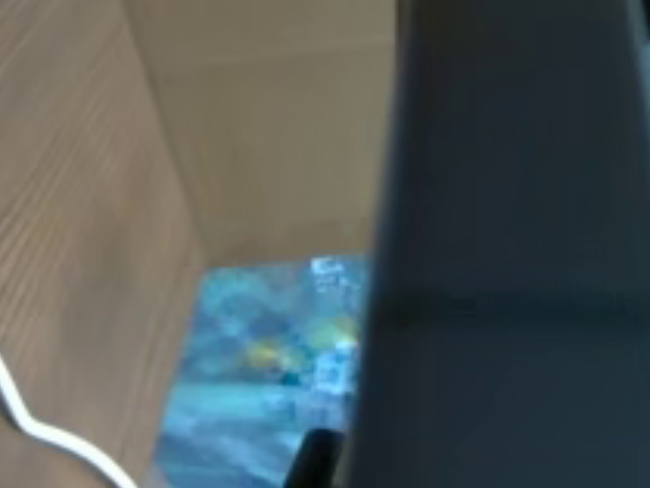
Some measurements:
- Let me know the depth of pixel x=54, y=449. Tell me briefly.
- It's 0.644 meters away.
- How far is pixel x=7, y=172 from pixel x=54, y=449? Tell me briefly.
- About 0.172 meters apart.
- If you measured from the camera, would pixel x=7, y=172 or pixel x=135, y=7 be closer? Tell me briefly.
- Pixel x=7, y=172 is nearer.
- Estimate, in the real 3D scene, the distance from pixel x=293, y=324 to pixel x=206, y=97. Tell me briefly.
- Estimated: 0.278 meters.
- What is the direct line distance between pixel x=287, y=284 and pixel x=116, y=408? Tell me briefly.
- About 0.341 meters apart.
